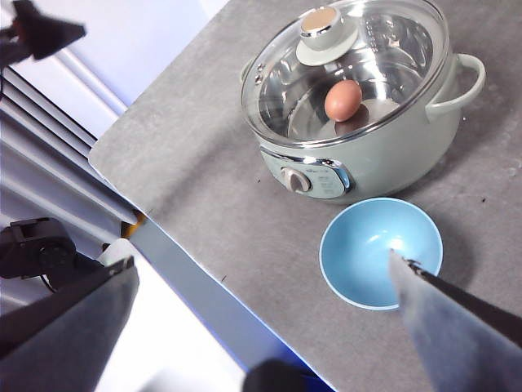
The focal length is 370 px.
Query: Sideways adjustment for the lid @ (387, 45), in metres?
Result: right by 0.152 metres
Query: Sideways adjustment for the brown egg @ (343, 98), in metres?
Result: right by 0.096 metres
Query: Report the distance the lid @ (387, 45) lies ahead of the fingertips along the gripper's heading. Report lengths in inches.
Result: 15.3 inches
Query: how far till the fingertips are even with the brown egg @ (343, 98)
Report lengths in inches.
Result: 14.0 inches
